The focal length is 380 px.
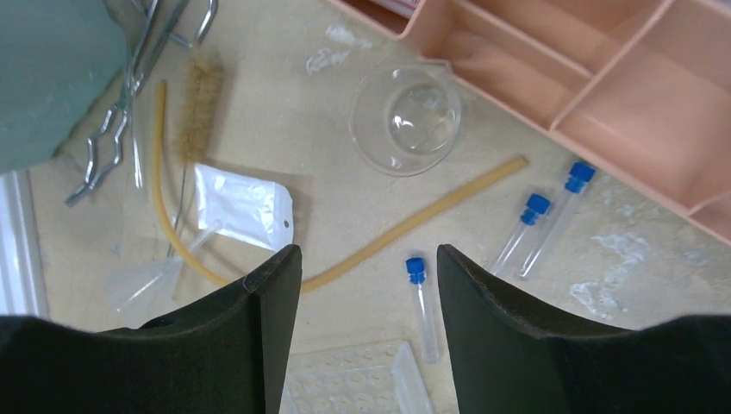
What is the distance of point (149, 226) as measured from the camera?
1.121 ft

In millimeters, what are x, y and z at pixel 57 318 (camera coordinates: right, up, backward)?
(-354, -118, -415)

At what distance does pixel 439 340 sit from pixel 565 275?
10.3cm

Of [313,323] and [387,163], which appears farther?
[313,323]

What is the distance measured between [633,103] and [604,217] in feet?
0.241

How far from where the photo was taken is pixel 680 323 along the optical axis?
0.036m

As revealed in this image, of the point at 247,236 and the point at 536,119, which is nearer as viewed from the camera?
the point at 536,119

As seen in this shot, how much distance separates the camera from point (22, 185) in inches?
14.58

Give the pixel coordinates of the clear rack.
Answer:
[353,384]

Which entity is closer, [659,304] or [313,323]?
[659,304]

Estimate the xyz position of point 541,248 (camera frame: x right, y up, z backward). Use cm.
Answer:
(11.3, -2.4, -24.9)

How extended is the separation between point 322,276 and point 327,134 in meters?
0.111

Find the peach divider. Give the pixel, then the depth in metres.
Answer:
(603, 95), 0.195 metres

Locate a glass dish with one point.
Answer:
(405, 112)

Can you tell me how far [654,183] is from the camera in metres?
0.193

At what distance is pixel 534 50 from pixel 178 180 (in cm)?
28.6

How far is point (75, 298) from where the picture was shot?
1.303 ft

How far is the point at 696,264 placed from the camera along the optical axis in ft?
0.740

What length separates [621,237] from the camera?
0.767 ft

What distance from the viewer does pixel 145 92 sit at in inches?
12.17
